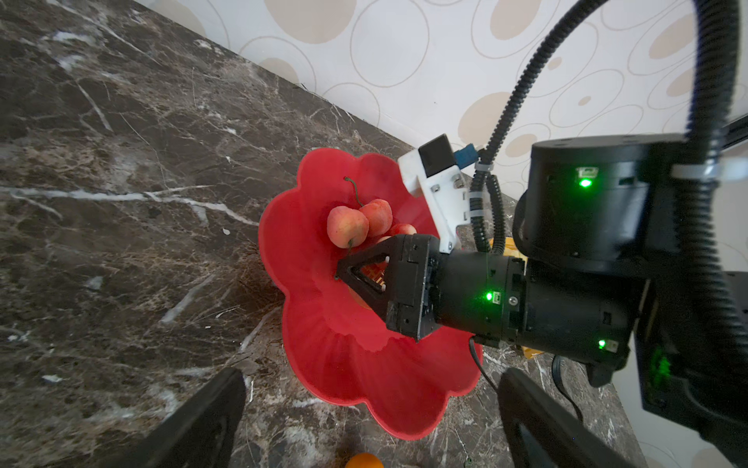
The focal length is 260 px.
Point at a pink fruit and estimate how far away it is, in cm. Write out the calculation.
Location: (346, 220)
Opposite edges: (327, 222), (366, 234)
Size in pixels = √((366 - 327)² + (234 - 222)²) = 41 px
Physical size ≈ 4.1 cm
Depth = focal length × physical size / size in pixels = 260 × 4.1 / 41 = 26.0 cm
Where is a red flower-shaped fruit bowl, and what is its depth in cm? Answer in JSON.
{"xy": [354, 363], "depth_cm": 22.2}
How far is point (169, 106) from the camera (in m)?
0.240
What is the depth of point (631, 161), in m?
0.113
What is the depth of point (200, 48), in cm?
28.6
